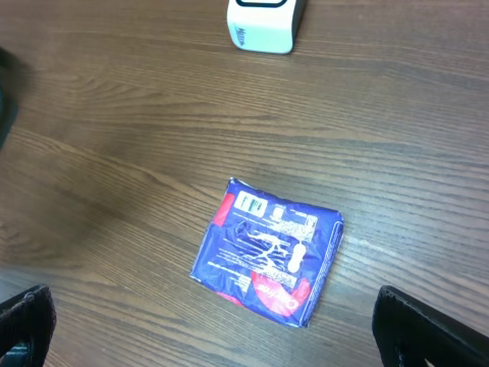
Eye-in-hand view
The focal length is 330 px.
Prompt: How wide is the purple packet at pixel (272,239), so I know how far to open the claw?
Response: about 5.0 in

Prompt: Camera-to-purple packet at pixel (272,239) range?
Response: about 13.2 in

